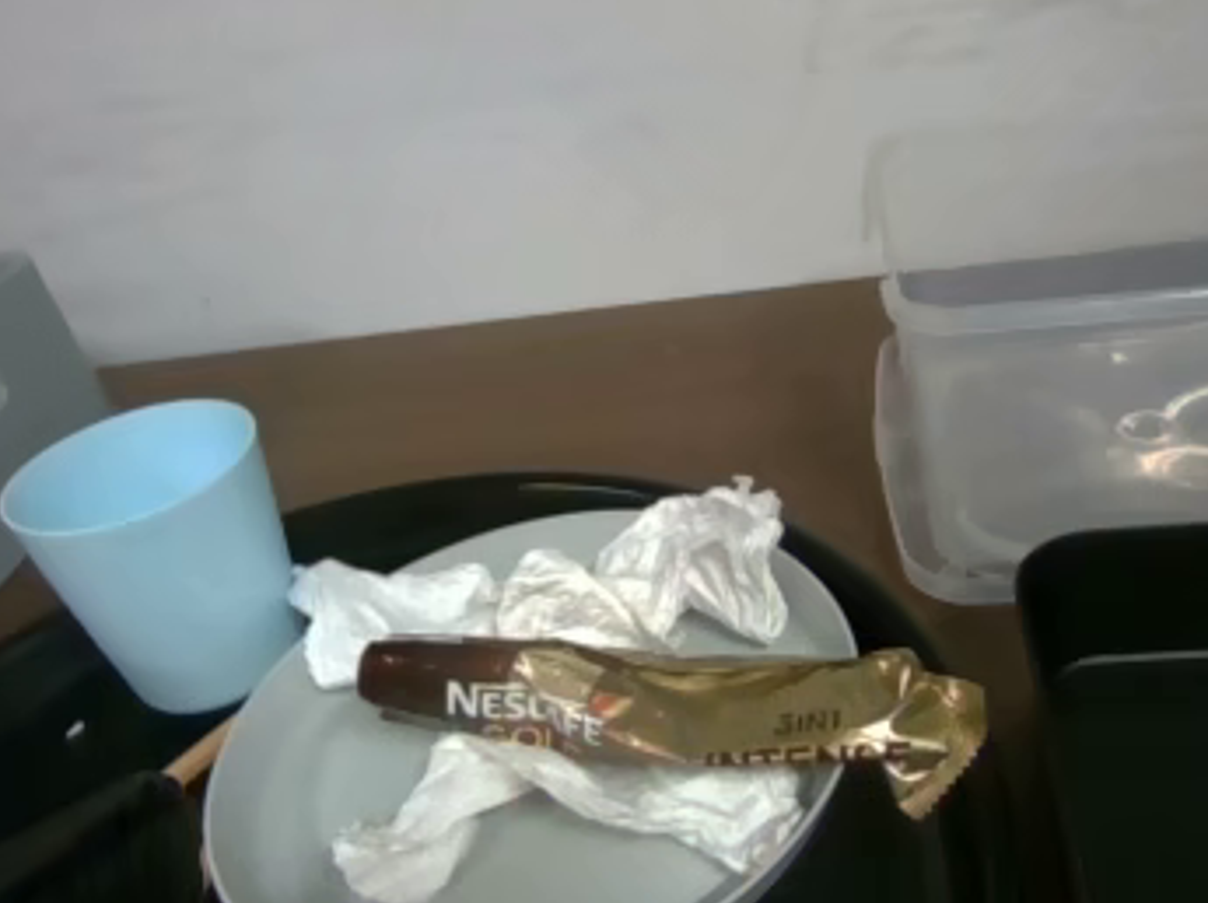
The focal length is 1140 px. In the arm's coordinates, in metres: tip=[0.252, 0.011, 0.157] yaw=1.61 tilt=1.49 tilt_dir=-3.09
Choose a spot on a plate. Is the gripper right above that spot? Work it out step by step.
Plate: pixel (639, 866)
Where the gripper would land: below the image
Offset right in the image ≈ -0.050 m
Offset up in the image ≈ 0.135 m
Image right, in the arm's axes = (cos(yaw), sin(yaw)) = (cos(1.61), sin(1.61)) = (-0.039, 0.999)
Image up, in the arm's axes = (-sin(yaw), cos(yaw)) = (-0.999, -0.039)
Move = offset right × image right + offset up × image up = -0.050 × (-0.039, 0.999) + 0.135 × (-0.999, -0.039) = (-0.133, -0.055) m
New position = tip + move = (0.252, 0.011) + (-0.133, -0.055) = (0.119, -0.044) m
Length of the move = √((-0.133)² + (-0.055)²) = 0.144 m
Lined up (within 0.02 m)? 0.144 ≥ 0.02, so no
